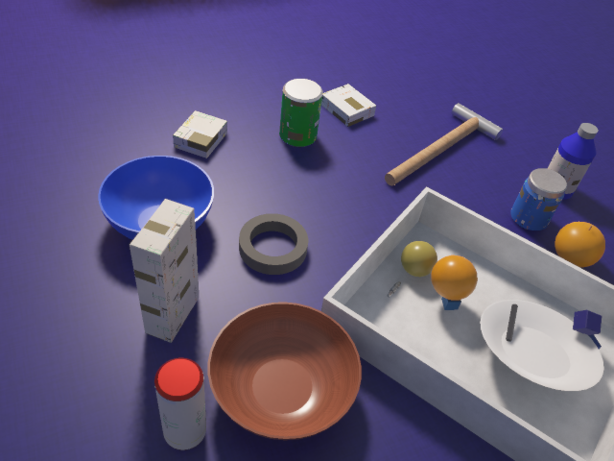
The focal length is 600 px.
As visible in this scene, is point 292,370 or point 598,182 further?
point 598,182

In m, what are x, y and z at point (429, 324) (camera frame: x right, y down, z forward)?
(0.183, 0.140, 0.904)

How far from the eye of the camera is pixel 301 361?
837 mm

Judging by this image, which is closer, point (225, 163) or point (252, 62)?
point (225, 163)

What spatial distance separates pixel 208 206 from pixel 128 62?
543mm

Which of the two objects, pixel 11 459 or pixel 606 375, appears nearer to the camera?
pixel 11 459

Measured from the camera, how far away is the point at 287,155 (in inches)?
45.03

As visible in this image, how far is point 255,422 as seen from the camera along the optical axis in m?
0.760

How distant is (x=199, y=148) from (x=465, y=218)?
1.607 ft

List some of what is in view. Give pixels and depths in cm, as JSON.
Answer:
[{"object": "jar", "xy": [538, 199], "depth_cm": 101.1}, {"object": "bowl", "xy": [149, 189], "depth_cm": 102.0}, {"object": "plate", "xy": [542, 346], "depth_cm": 87.2}, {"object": "can", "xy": [181, 402], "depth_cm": 65.1}]

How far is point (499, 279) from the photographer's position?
97.9 cm

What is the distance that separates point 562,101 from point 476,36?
303 millimetres

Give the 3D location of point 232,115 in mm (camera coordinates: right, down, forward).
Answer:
(-149, -230, 1211)

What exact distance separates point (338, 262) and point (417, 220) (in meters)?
0.173

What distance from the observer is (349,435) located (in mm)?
776

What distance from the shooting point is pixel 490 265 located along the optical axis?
997 mm

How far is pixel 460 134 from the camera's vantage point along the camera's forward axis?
3.950 ft

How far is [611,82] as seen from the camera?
56.83 inches
